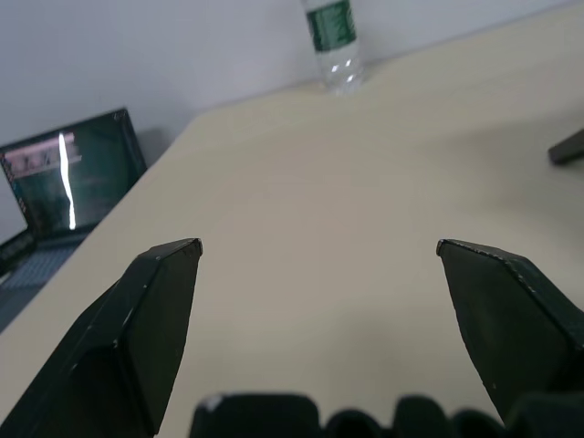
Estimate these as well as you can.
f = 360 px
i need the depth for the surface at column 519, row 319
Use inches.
2.7

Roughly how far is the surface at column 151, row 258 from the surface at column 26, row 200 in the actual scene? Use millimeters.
846

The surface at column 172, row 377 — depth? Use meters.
0.078

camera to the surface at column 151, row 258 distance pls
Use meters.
0.076

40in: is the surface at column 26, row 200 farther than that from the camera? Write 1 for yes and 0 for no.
0

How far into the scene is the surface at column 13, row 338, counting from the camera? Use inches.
10.3

